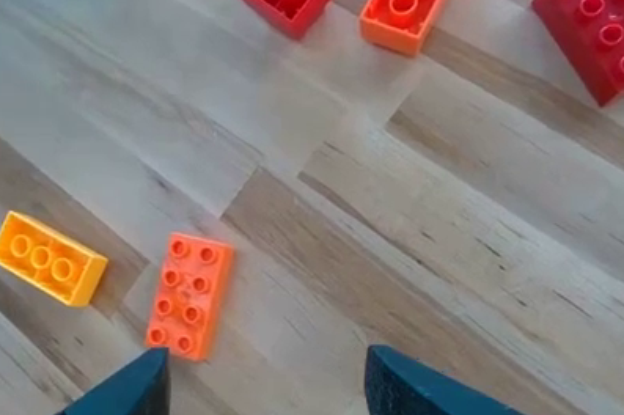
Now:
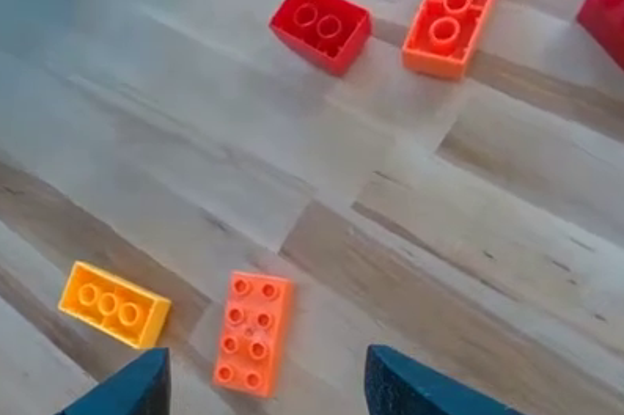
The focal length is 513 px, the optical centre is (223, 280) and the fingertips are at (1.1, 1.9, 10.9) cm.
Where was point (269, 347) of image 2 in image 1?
[203, 312]
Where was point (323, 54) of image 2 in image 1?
[281, 14]
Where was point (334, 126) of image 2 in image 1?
[287, 91]
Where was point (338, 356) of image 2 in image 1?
[272, 324]
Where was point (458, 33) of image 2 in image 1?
[416, 7]
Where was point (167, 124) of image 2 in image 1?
[116, 73]
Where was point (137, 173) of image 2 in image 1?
[81, 123]
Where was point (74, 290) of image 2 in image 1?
[6, 240]
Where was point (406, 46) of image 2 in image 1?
[364, 14]
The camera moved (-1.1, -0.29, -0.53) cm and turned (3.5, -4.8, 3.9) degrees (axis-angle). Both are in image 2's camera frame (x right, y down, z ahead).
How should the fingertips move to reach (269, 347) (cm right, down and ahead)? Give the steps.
Match in image 1: (203, 312)
Lens distortion: small
With the camera's turn undone = (203, 312) rotated by (-3.5, 4.8, -3.9) degrees = (249, 343)
Shift in x = 249 - 269 = -20 px
Pixels from centre = 249 - 223 = 26 px
Depth = (focal length · move right - pixels from centre · move ahead) / shift = (513 · (-1.1) - 26 · (-0.53)) / (-20) = (-564.3 - (-13.78)) / (-20) = -550.52 / (-20) = 27.5 cm
Right of the camera = (x - centre x) · depth / focal length = (269 - 223) · 27.5 / 513 = 2.5 cm
Down from the camera = (y - centre y) · depth / focal length = (347 - 280) · 27.5 / 513 = 3.6 cm
From the fingertips = (right, down, depth) - fingertips = (2.5, 3.6, 27.5) - (1.1, 1.9, 10.9) = (1.4, 1.7, 16.6) cm
Between the fingers? no
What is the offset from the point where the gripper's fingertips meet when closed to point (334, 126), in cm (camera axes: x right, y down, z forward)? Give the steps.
Match in image 1: (287, 91)
Lens distortion: small
With the camera's turn undone = (287, 91) rotated by (-3.5, 4.8, -3.9) degrees = (317, 118)
Shift in x = 317 - 334 = -17 px
Pixels from centre = 317 - 223 = 94 px
Depth = (focal length · move right - pixels from centre · move ahead) / shift = (513 · (-1.1) - 94 · (-0.53)) / (-17) = (-564.3 - (-49.82)) / (-17) = -514.48 / (-17) = 30.3 cm
Right of the camera = (x - centre x) · depth / focal length = (334 - 223) · 30.3 / 513 = 6.6 cm
Down from the camera = (y - centre y) · depth / focal length = (126 - 280) · 30.3 / 513 = -9.1 cm
From the fingertips = (right, down, depth) - fingertips = (6.6, -9.1, 30.3) - (1.1, 1.9, 10.9) = (5.5, -11.0, 19.4) cm
Between the fingers? no
